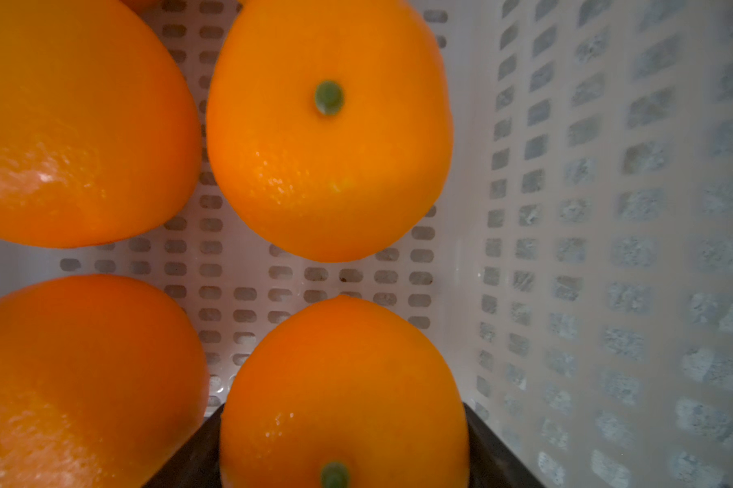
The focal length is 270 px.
The orange at [343, 404]: nearer than 4.9 cm to the end effector's fingertips? Reply YES or NO.
YES
Could you work out how far sideways the hand has to go to line up with the white basket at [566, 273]?
right: 7 cm
Tell me whether the white basket is above or below the gripper axis in the wrist view, and how far.
up: 5 cm
